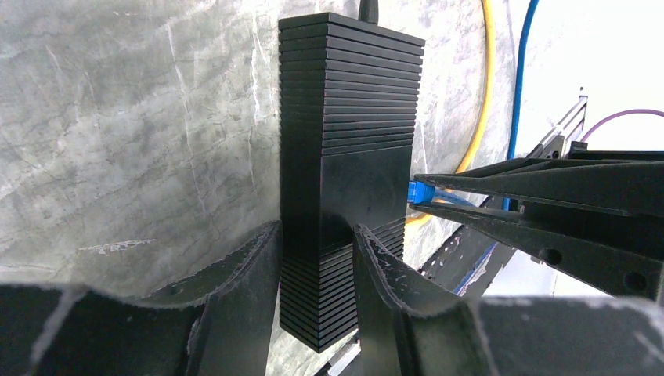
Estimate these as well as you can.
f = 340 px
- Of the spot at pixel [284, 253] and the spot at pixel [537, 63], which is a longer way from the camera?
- the spot at pixel [537, 63]
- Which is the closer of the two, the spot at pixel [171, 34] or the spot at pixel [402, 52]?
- the spot at pixel [171, 34]
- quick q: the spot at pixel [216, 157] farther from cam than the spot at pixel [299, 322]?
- no
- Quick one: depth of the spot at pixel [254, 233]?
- 14.5 centimetres
